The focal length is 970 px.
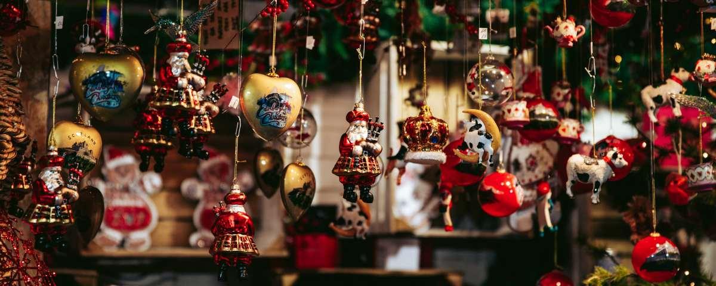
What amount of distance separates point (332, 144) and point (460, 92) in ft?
2.67

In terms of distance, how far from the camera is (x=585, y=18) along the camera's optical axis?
3926 millimetres

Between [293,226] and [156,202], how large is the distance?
0.73 metres

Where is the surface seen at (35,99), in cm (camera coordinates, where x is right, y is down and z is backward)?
(-113, -15, -340)

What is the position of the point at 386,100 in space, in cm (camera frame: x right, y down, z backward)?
(15, -22, -501)

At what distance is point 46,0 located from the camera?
11.6 feet

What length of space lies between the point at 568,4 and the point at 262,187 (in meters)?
1.55

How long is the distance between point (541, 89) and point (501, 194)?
2.33ft

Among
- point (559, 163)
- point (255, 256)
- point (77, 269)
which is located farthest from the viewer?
point (77, 269)

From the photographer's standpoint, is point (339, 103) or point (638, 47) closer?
point (638, 47)

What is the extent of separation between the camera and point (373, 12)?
3.64m

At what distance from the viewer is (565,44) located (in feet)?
11.3

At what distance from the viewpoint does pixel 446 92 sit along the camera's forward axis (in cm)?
488

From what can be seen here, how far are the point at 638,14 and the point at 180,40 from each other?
2388 mm

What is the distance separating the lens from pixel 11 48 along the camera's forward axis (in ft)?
10.9

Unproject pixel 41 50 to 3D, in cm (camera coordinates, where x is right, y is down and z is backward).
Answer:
(-112, -33, -343)

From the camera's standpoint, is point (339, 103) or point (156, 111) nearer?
point (156, 111)

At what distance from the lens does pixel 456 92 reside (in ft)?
16.5

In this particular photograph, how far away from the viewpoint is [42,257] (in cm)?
352

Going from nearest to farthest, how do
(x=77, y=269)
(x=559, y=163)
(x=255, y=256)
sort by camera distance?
(x=255, y=256) → (x=559, y=163) → (x=77, y=269)

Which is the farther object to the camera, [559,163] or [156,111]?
[559,163]

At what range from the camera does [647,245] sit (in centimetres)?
345

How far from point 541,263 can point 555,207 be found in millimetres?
1320
